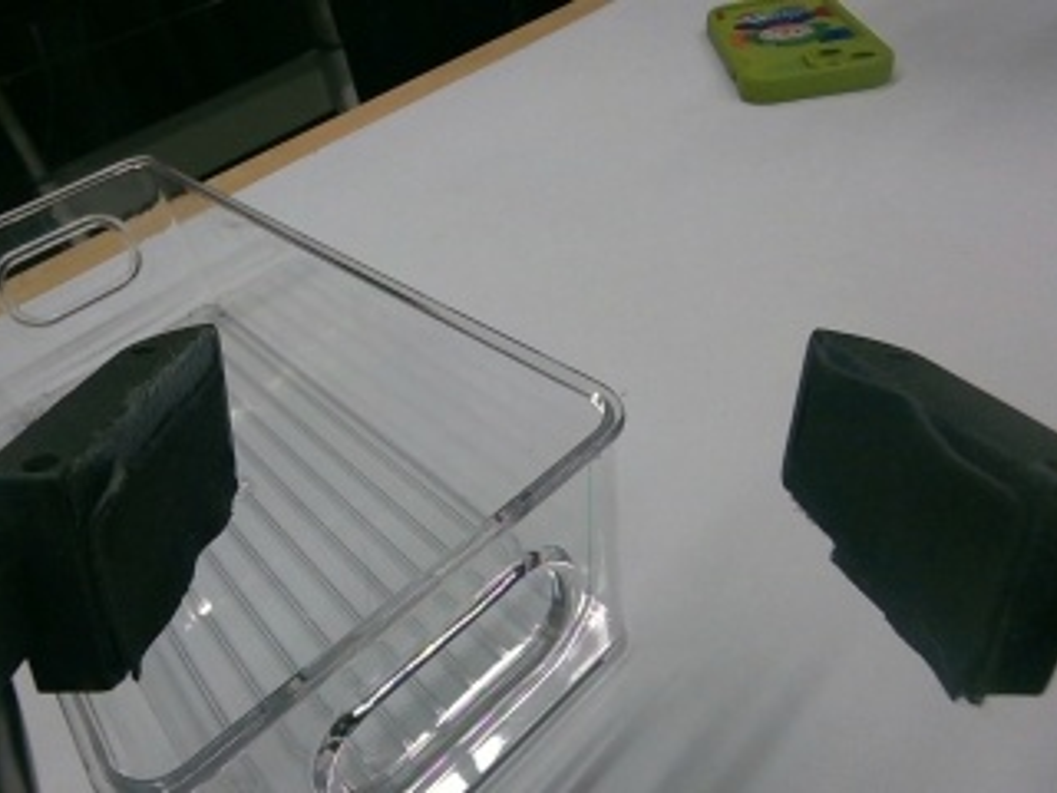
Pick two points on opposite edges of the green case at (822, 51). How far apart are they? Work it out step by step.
True size ≈ 9.0 cm
Edge pixels: (718, 51), (890, 51)
Size in the image = 890 - 718 = 172 px
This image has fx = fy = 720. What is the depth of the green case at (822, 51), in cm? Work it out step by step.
Depth = focal length · true size / size in the image = 720 · 9.0 / 172 = 37.7 cm
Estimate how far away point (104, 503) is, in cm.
7.2
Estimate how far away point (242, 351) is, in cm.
30.1
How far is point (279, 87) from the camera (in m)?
1.757
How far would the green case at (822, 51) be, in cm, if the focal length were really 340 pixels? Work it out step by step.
Depth = focal length · true size / size in the image = 340 · 9.0 / 172 = 17.8 cm
